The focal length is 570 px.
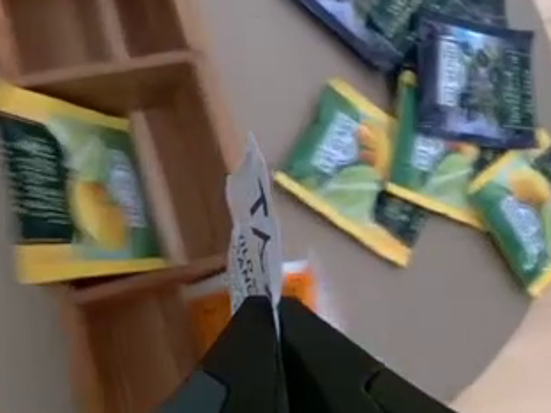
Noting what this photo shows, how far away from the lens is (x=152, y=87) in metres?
0.216

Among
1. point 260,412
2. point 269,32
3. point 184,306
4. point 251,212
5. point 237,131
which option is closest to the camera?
point 260,412

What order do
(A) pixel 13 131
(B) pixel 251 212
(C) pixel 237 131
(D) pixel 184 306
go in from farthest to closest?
1. (C) pixel 237 131
2. (D) pixel 184 306
3. (A) pixel 13 131
4. (B) pixel 251 212

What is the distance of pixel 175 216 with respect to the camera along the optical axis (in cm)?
23.2

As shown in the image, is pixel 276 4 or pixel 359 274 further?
pixel 276 4

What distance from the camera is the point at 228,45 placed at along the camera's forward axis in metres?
0.275

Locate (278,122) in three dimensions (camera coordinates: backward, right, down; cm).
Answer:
(-27.3, 0.1, -3.9)

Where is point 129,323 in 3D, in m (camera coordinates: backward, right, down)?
(-0.215, -0.056, 0.045)

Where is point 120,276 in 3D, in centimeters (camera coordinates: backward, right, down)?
(-19.5, -5.4, 2.4)

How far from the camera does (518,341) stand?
0.290 metres

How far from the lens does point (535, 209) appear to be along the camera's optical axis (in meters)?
0.306

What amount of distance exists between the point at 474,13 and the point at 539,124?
0.073 metres

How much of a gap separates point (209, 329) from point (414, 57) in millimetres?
172

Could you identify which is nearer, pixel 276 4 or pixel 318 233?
pixel 318 233

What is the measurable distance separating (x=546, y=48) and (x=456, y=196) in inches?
4.95

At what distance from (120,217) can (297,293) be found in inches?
2.75

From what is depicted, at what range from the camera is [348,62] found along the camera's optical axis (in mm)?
296

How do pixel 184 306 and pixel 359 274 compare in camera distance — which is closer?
pixel 184 306

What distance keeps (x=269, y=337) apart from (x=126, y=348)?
14.3 centimetres

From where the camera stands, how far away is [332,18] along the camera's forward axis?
0.291 meters

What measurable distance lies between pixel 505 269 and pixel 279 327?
0.237 metres

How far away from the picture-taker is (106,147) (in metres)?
0.211

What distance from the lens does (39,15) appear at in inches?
9.34
